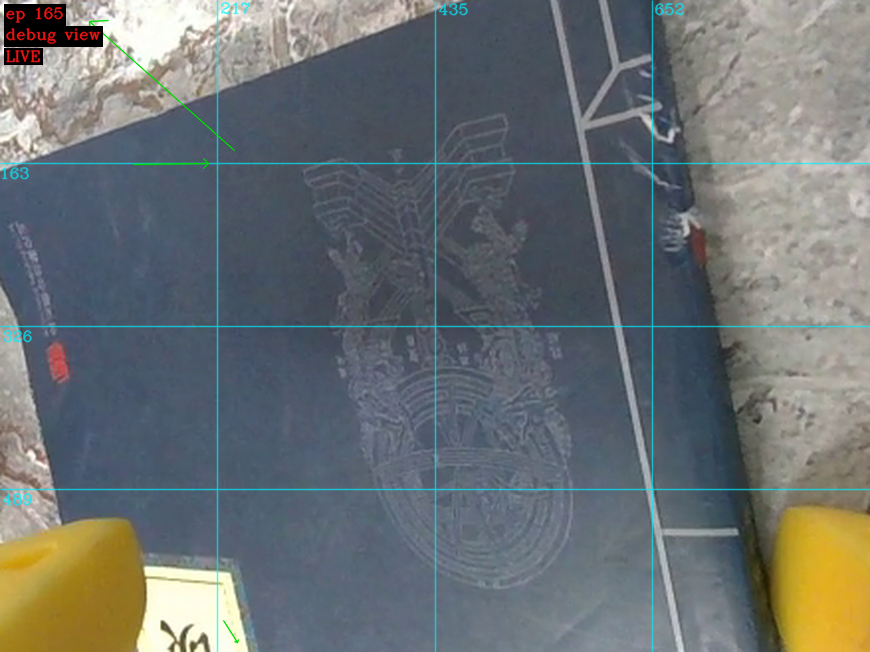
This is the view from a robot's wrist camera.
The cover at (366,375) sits 4.4 inches from the camera.
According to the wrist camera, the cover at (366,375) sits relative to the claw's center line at 0.3 inches up.
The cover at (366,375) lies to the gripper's left.
